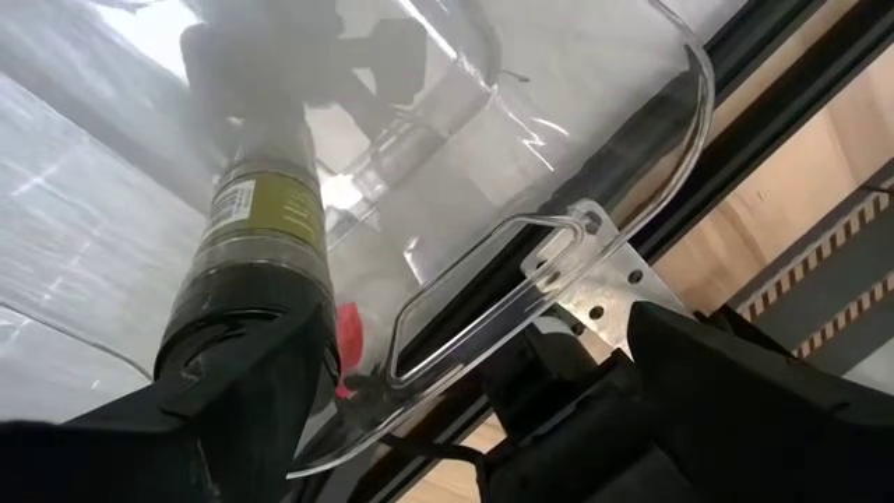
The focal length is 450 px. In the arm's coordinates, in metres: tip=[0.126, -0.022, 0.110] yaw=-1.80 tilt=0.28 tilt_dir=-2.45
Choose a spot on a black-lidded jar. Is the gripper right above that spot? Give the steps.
Black-lidded jar: pixel (257, 266)
Spot straight below the gripper: (407, 158)
Offset right in the image: about -0.056 m
Offset up in the image: about 0.005 m, ignoring height (the point only appears below the landing spot because of the viewpoint)
Image right, in the arm's axes = (cos(yaw), sin(yaw)) = (cos(-1.80), sin(-1.80)) = (-0.227, -0.974)
Image up, in the arm's axes = (-sin(yaw), cos(yaw)) = (0.974, -0.227)
Move = offset right * image right + offset up * image up = -0.056 * (-0.227, -0.974) + 0.005 * (0.974, -0.227) = (0.018, 0.053) m
Target = tip + move = (0.126, -0.022) + (0.018, 0.053) = (0.144, 0.031) m
Length of the move = sqrt(0.018^2 + 0.053^2) = 0.056 m
Lined up (within 0.02 m)? 0.056 >= 0.02, so no
